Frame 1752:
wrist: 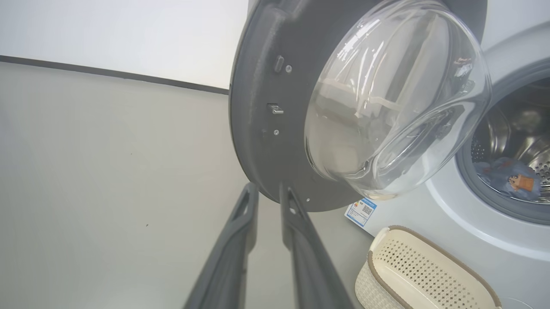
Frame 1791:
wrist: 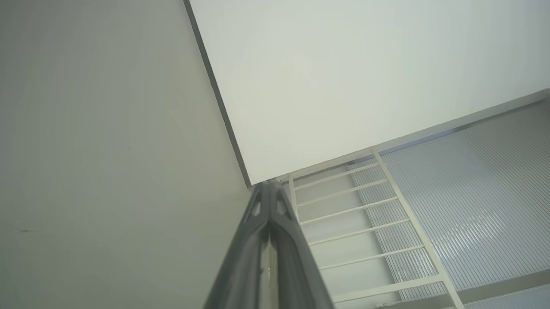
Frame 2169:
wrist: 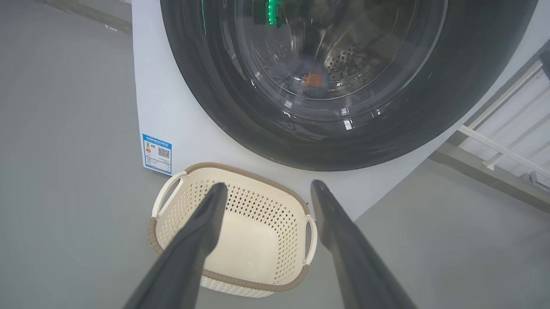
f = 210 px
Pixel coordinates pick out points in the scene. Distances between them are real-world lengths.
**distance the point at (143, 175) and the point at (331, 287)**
Approx. 52.1 centimeters

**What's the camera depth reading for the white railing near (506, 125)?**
Approx. 115.7 centimeters

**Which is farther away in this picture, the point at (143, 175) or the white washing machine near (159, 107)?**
The point at (143, 175)

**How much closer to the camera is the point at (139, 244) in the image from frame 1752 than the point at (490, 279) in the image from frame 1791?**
38.8 centimeters

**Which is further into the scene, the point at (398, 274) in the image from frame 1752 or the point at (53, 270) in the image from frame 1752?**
The point at (398, 274) in the image from frame 1752

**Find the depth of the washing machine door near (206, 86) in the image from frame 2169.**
Approx. 32.8 centimeters

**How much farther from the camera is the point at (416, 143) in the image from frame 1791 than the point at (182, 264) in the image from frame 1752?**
88.6 centimeters

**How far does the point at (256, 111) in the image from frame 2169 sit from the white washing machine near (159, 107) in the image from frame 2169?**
Approx. 19.1 centimeters

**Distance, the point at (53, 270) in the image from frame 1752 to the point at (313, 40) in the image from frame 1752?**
Approx. 70.3 centimeters

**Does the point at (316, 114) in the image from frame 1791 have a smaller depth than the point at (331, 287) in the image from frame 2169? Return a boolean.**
False

